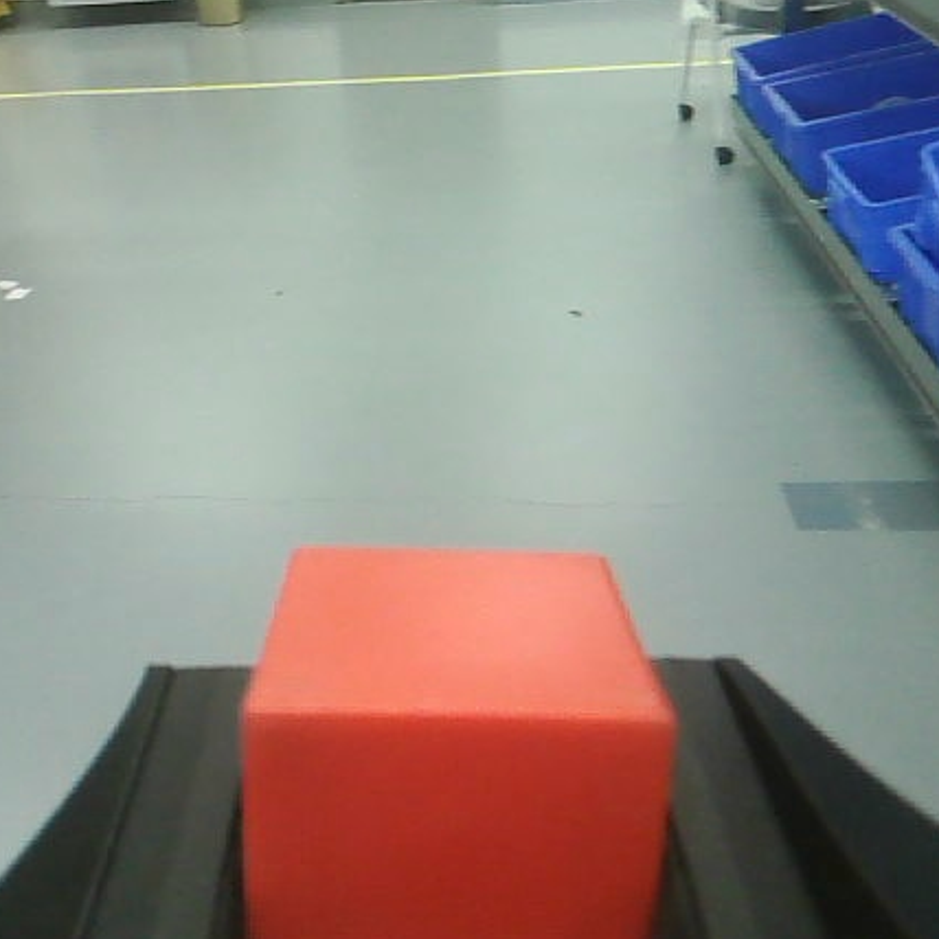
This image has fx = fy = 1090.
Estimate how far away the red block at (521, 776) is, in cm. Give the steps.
Actual span ≈ 3.1 cm
Edges: (246, 776), (670, 776)
Span in the image = 670 - 246 = 424 px
Depth = focal length * actual span / span in the image = 1090 * 3.1 / 424 = 8.0 cm
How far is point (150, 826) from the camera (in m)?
0.083
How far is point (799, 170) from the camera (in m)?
2.333
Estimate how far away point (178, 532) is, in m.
1.793
